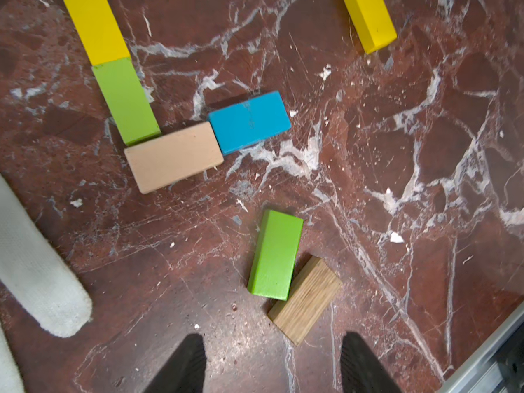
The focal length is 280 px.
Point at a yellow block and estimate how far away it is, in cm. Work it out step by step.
Location: (92, 17)
Edge pixels: (76, 29), (112, 13)
Size in pixels = √((112 − 76)² + (29 − 13)²) = 39 px
True size ≈ 2.4 cm
Depth = focal length × true size / size in pixels = 280 × 2.4 / 39 = 17.2 cm
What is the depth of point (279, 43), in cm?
23.9
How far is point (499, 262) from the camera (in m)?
0.318
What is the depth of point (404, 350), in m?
0.264
